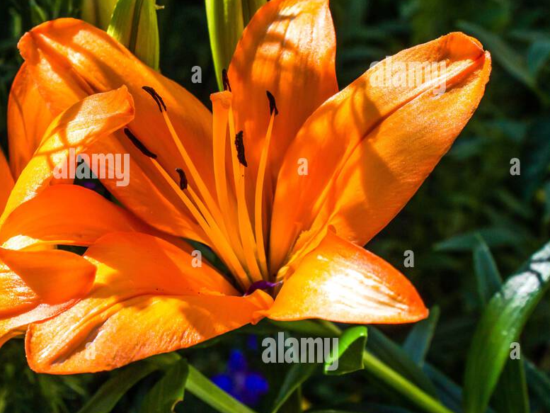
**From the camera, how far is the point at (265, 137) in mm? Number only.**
475

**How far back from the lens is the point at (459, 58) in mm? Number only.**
445

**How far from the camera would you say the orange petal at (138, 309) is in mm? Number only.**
433

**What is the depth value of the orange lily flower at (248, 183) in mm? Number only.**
485

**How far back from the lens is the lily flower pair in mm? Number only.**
455

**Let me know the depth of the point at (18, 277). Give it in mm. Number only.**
424

